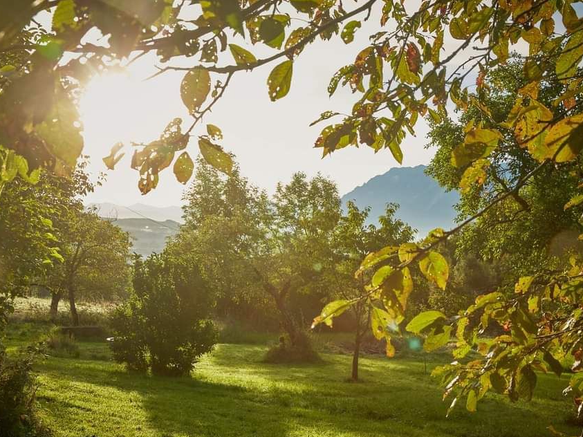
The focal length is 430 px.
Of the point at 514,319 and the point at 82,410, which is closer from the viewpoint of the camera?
the point at 514,319

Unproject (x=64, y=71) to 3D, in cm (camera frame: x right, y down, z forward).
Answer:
(-44, -28, 80)

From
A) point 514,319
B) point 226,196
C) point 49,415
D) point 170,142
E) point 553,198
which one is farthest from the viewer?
point 226,196

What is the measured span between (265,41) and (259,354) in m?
22.9

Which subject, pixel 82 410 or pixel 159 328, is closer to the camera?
pixel 82 410

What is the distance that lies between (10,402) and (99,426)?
176 cm

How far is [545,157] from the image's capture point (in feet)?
3.92

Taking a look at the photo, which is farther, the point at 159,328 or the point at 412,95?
the point at 159,328

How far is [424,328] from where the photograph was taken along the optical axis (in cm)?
148

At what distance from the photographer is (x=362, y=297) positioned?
4.52 feet

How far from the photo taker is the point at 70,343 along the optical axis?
18.2 m

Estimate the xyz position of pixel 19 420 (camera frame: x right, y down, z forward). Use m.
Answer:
(-4.33, 3.21, 6.48)

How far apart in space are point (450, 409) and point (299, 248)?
19022 millimetres

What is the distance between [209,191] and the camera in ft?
143

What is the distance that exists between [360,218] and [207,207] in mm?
28328

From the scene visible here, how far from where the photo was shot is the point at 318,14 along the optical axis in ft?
6.83

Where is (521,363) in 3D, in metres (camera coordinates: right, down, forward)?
(0.90, 0.57, 1.73)

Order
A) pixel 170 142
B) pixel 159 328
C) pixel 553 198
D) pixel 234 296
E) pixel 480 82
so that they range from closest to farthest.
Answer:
pixel 170 142 < pixel 480 82 < pixel 553 198 < pixel 159 328 < pixel 234 296

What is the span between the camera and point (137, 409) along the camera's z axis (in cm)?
927

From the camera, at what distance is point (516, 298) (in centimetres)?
177

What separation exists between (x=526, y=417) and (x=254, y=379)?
8054 mm

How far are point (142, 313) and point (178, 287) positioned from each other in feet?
4.96

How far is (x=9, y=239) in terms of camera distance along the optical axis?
248 inches
